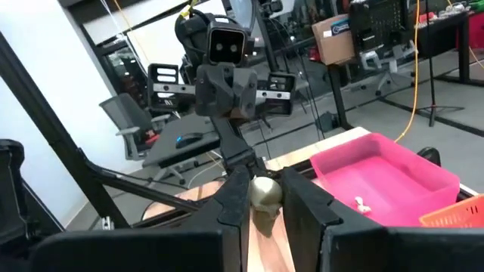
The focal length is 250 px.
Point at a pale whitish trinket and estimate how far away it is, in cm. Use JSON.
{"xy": [264, 192], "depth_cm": 9.9}
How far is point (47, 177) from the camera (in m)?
2.515
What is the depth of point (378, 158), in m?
0.630
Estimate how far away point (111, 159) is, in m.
3.141
